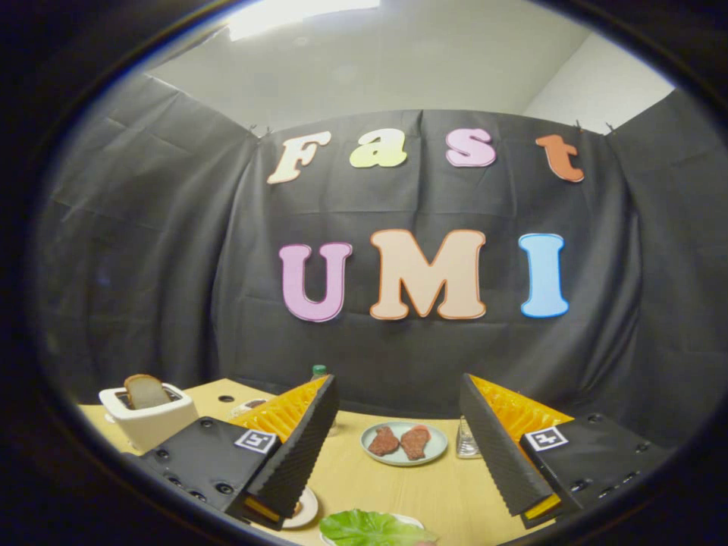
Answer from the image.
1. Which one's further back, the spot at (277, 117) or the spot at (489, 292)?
The spot at (277, 117).
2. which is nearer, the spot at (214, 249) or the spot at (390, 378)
The spot at (390, 378).
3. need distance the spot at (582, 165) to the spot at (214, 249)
1.608m.
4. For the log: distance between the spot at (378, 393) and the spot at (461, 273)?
0.524m.
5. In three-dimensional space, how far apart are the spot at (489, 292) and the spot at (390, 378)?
0.442m.
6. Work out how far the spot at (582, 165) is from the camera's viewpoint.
0.607m.
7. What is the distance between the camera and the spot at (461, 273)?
0.703m.
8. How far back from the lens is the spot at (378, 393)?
0.737m.
